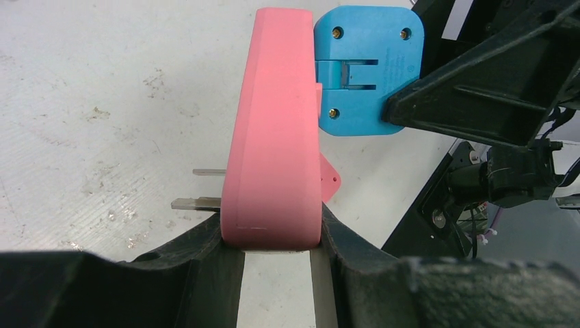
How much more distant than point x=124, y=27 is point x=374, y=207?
Roughly 9.9 centimetres.

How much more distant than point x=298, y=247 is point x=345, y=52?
Roughly 5.4 centimetres.

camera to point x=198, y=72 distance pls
About 36.0 centimetres.

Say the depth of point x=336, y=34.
The camera is 14.9 centimetres from point x=336, y=34.

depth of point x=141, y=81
I'd say 32.8 centimetres.

